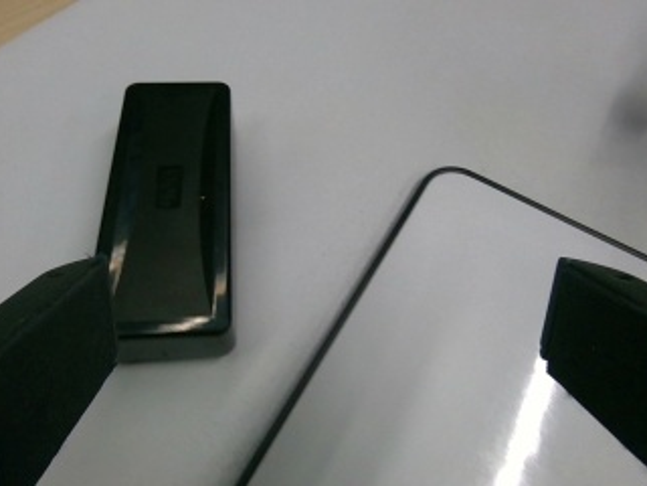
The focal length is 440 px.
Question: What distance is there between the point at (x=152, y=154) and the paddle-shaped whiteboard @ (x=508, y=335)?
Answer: approx. 6.5 inches

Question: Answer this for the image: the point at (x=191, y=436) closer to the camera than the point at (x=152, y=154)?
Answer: yes

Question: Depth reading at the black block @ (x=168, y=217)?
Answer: approx. 6.6 inches

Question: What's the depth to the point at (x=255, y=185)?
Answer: approx. 8.5 inches

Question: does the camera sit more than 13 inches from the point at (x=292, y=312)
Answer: no

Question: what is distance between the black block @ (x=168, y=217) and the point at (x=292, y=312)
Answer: approx. 2.5 inches

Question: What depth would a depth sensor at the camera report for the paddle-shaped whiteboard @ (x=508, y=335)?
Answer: approx. 7.3 inches

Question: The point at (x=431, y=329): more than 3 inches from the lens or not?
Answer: yes

